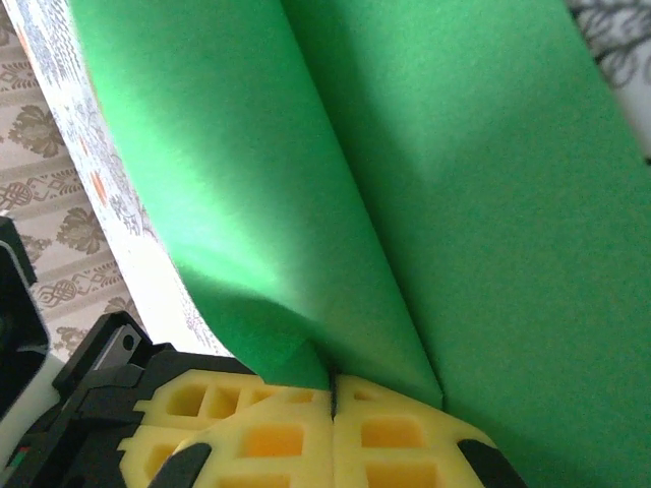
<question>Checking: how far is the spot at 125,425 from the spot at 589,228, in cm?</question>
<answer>12.1 cm</answer>
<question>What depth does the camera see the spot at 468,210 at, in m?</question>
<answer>0.055 m</answer>
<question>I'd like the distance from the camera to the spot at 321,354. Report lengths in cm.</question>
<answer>8.0 cm</answer>
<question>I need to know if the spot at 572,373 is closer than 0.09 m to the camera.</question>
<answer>yes</answer>
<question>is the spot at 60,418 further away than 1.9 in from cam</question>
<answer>yes</answer>
